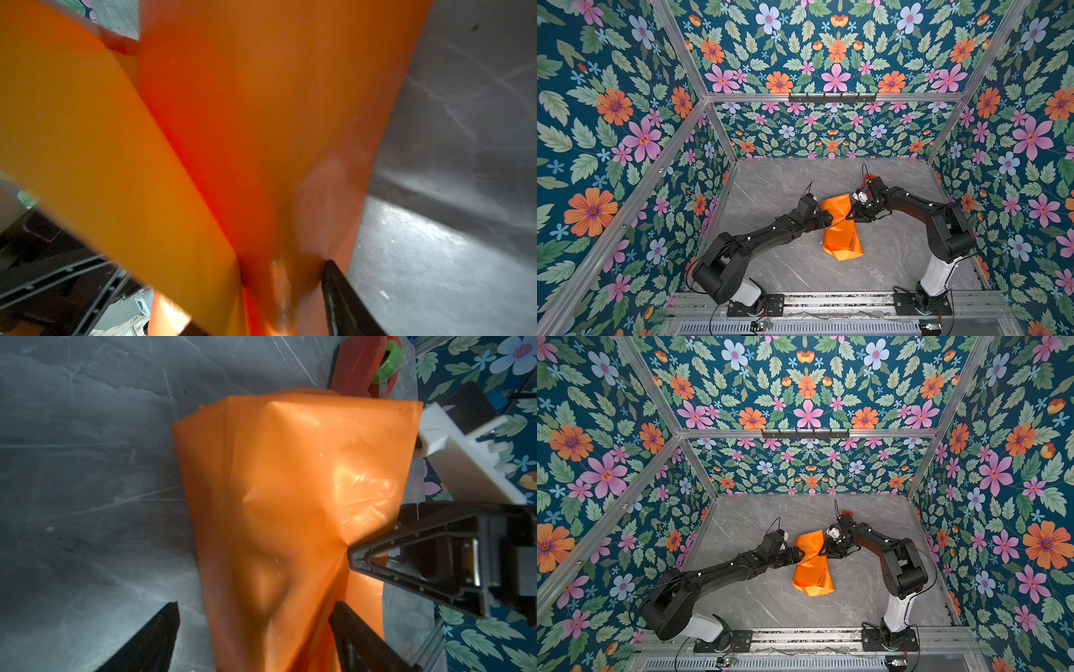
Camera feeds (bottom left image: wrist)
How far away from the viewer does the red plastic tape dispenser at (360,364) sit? 23.7 centimetres.
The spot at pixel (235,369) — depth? 18.6 centimetres.
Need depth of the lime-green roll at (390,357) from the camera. 22.6 centimetres.
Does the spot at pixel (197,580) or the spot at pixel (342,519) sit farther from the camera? The spot at pixel (197,580).
